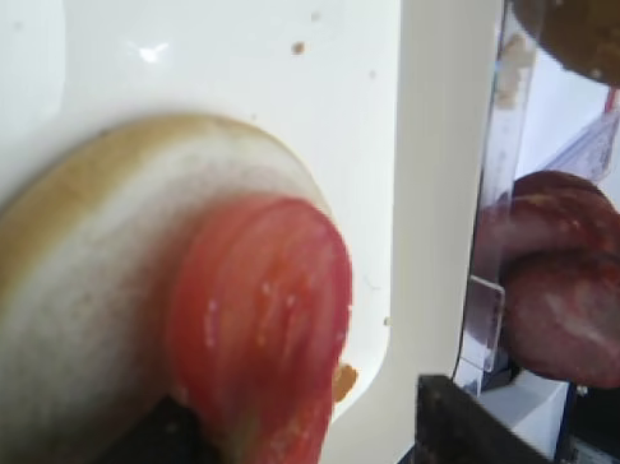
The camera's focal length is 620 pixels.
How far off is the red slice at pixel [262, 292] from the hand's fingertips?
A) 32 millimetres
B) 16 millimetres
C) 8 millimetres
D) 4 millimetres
A
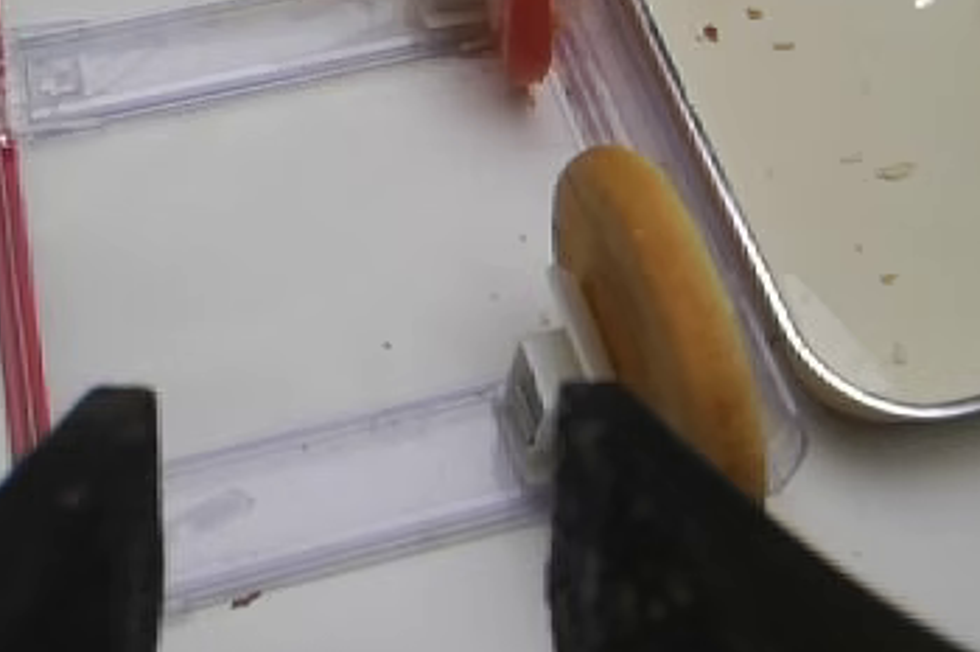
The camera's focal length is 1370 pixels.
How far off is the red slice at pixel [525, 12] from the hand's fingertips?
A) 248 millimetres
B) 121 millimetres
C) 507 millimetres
A
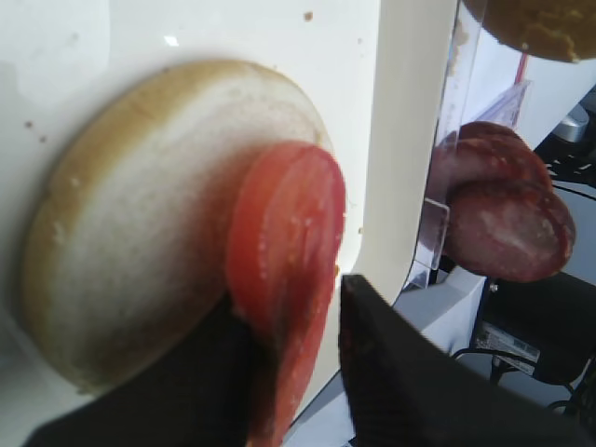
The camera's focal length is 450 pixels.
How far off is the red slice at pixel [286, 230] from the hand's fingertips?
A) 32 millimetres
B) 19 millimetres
A
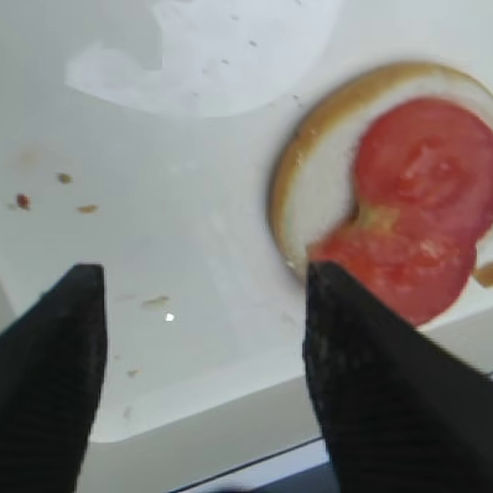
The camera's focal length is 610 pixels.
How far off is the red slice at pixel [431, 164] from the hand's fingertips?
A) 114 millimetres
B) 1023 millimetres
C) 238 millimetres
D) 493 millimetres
A
